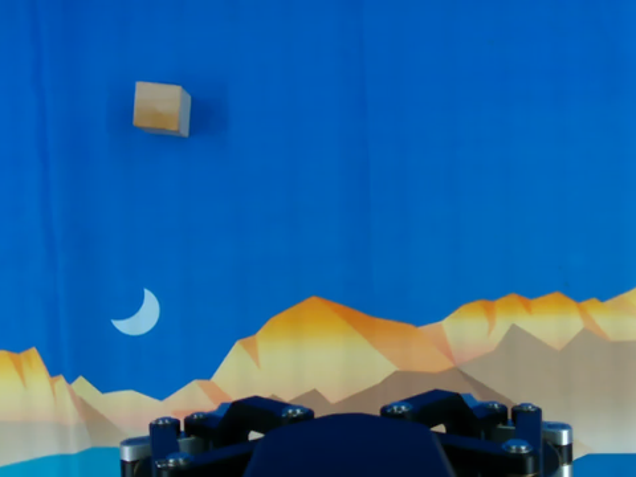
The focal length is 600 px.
How much distance separates the camera from the spot at pixel [282, 81]? (Unit: cm) No need to be exact.
Answer: Along the camera's viewing axis, the spot at pixel [282, 81] is 45 cm out.
The spot at pixel [195, 27] from the spot at pixel [282, 81], distance? (Unit: cm) No need to be exact.
Answer: In the real scene, the spot at pixel [195, 27] and the spot at pixel [282, 81] are separated by 8 cm, point to point.
does the camera sit more than 80 cm from the spot at pixel [82, 166]
Write 1 for yes and 0 for no.
Answer: 0
Please tell me the depth of the spot at pixel [195, 27] as seen from the camera. (Unit: cm) No need to be exact.
Answer: The range from the camera to the spot at pixel [195, 27] is 45 cm.
what depth is the spot at pixel [255, 362] at
(Unit: cm) No need to be exact.
Answer: From where the picture was taken, the spot at pixel [255, 362] is about 45 cm away.
Based on this photo, what's the distance between the spot at pixel [435, 289] and the spot at pixel [82, 166]? (Unit: cm) No need to be exact.
Answer: Measured point to point, the spot at pixel [435, 289] and the spot at pixel [82, 166] are 28 cm apart.
Along the viewing direction, how far away is the spot at pixel [465, 355]? (Unit: cm) No need to be exact.
Answer: The depth of the spot at pixel [465, 355] is 44 cm.
Between the spot at pixel [255, 362] and the spot at pixel [23, 123], what's the distance? (Unit: cm) No need to be exact.
Answer: The distance from the spot at pixel [255, 362] to the spot at pixel [23, 123] is 25 cm.
